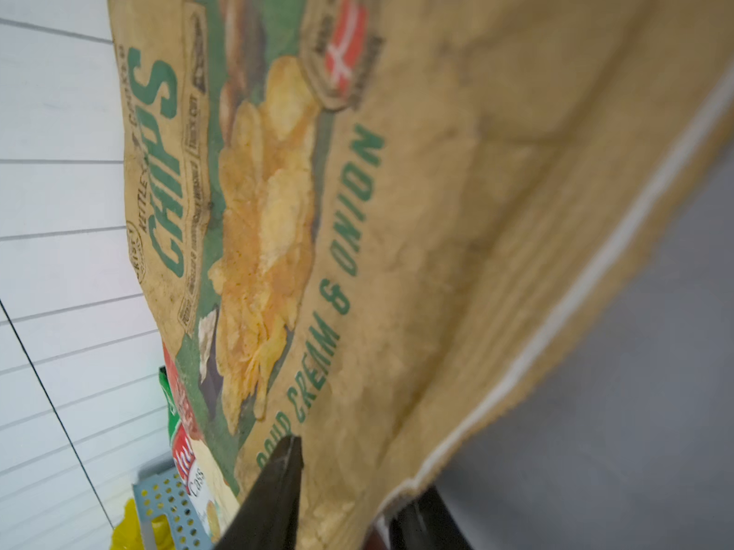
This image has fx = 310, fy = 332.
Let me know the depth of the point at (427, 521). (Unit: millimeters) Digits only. 63
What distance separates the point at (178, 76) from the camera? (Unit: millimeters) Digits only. 119
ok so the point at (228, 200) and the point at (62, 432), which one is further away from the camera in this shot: point at (62, 432)
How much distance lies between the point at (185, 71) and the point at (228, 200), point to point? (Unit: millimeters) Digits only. 52
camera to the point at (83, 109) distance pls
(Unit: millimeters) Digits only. 195
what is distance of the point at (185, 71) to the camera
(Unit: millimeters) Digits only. 115
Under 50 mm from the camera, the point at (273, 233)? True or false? False.
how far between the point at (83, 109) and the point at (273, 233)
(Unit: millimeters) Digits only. 214
